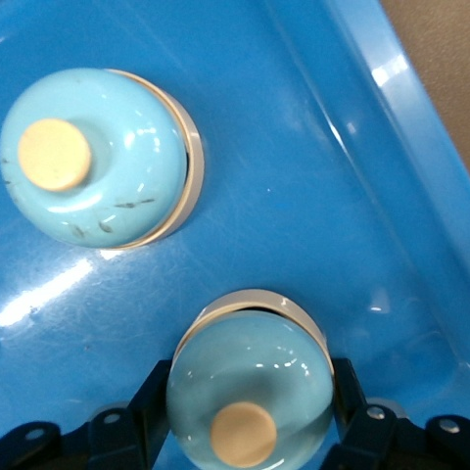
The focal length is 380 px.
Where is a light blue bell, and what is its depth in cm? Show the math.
Pixel: (249, 384)
Opposite edges: (167, 379), (334, 379)
Size in pixels = 334 - 167 = 167 px
Actual size ≈ 5.6 cm
Depth = focal length * actual size / size in pixels = 380 * 5.6 / 167 = 12.7 cm
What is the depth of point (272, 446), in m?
0.114
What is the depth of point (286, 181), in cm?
14.6
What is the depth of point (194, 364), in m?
0.121
